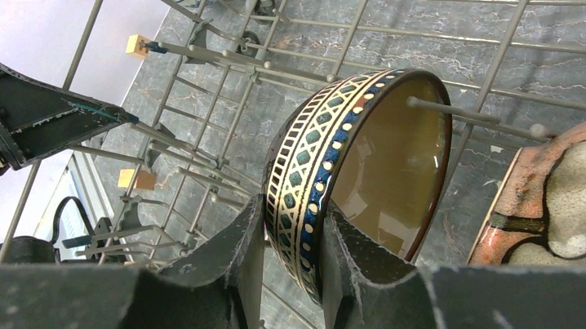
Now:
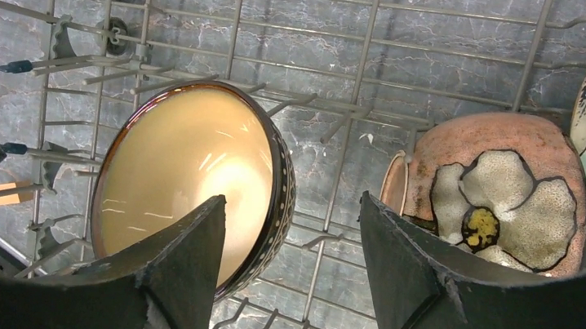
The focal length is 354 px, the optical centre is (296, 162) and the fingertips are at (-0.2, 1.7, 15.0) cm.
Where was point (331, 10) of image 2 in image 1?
[474, 28]
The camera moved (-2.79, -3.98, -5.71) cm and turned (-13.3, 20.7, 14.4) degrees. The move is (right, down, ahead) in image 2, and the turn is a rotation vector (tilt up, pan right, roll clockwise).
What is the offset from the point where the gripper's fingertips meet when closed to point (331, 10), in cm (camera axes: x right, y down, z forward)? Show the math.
Same point in image 1: (474, 28)
Lens distortion: small
With the camera's turn undone = (474, 28) rotated by (13.3, -20.7, -14.4) degrees = (298, -85)
Shift in y = -85 - 10 = -95 px
Pixels from centre = -85 - 162 = -247 px
Depth = (focal length · move down - pixels from centre · move ahead) / shift = (354 · (-3.98) - (-247) · (-5.71)) / (-95) = (-1408.92 - 1410.37) / (-95) = -2819.29 / (-95) = 29.7 cm
Right of the camera ≈ 3.0 cm
Down from the camera ≈ -12.9 cm
From the fingertips = (right, down, depth) - fingertips = (3.0, -12.9, 29.7) - (-0.2, 1.7, 15.0) = (3.2, -14.6, 14.7) cm
Would closing now pinch that exact spot? no
